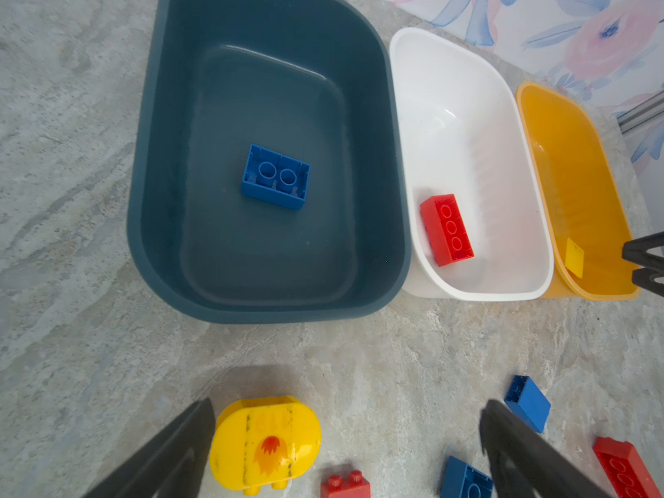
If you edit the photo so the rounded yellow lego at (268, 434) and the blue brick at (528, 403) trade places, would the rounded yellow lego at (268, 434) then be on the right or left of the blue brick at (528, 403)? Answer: right
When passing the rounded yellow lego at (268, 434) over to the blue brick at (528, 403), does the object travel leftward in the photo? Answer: no
